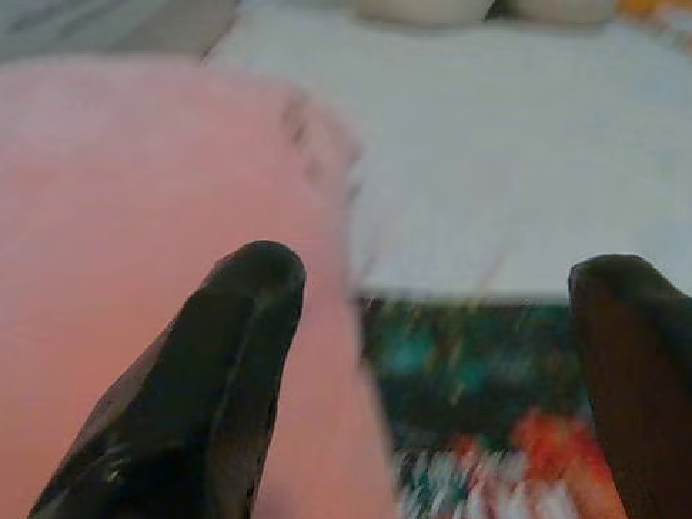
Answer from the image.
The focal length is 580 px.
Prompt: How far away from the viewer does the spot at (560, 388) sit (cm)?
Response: 30.7 centimetres

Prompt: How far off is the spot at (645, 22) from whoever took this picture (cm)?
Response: 103.5 centimetres

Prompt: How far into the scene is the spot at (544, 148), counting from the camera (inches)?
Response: 22.8 inches

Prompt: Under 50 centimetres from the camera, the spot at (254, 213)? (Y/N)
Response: Y

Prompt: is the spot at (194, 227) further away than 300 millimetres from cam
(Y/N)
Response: N

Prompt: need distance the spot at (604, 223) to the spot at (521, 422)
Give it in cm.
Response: 24.1 centimetres

